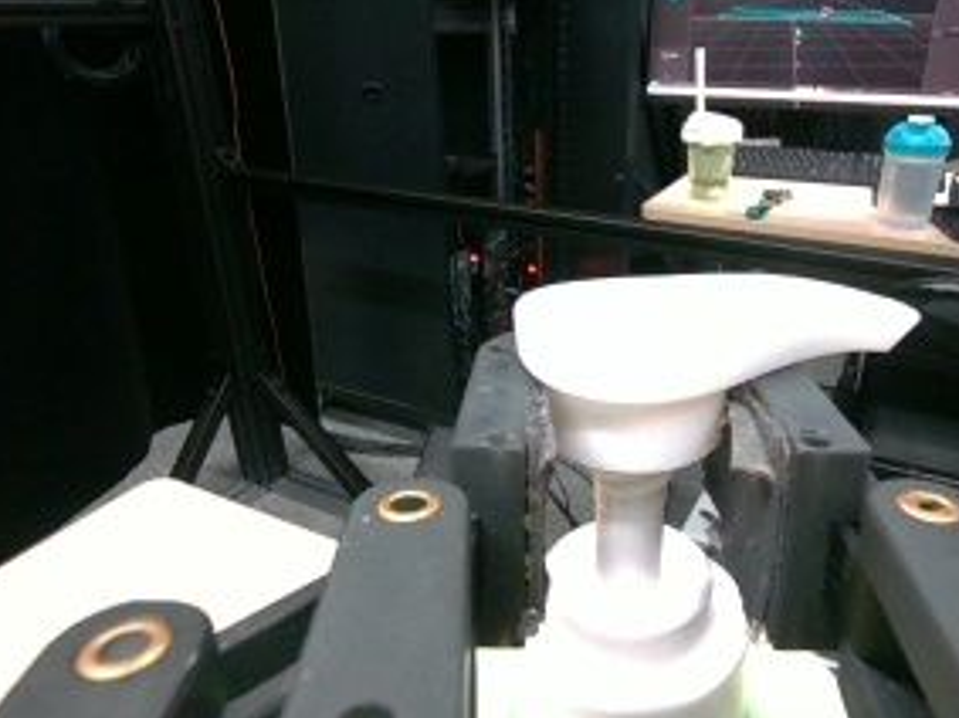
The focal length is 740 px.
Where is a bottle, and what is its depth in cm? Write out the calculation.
Position in the image: (916, 140)
Edge pixels: (903, 227), (922, 116)
Size in pixels = sqrt((922 - 903)**2 + (227 - 116)**2) = 113 px
Physical size ~ 15.9 cm
Depth = focal length * physical size / size in pixels = 740 * 15.9 / 113 = 104.1 cm
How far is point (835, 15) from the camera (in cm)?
134.0
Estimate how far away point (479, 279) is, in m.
2.009
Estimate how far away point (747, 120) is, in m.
1.551
